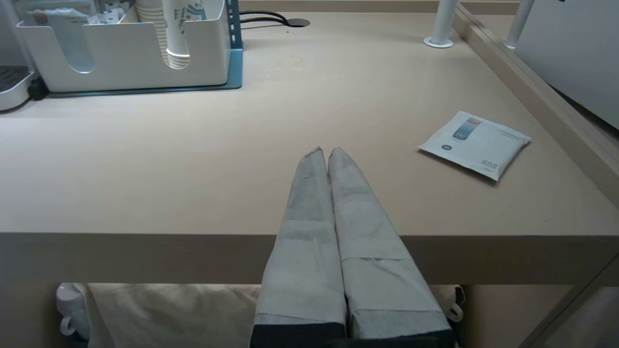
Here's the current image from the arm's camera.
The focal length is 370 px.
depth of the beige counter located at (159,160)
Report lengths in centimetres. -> 43.6 centimetres
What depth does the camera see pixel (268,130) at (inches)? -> 19.4 inches
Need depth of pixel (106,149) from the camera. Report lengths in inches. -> 17.8 inches
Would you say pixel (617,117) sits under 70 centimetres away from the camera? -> yes
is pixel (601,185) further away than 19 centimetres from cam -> yes
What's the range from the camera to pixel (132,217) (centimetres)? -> 36.7 centimetres
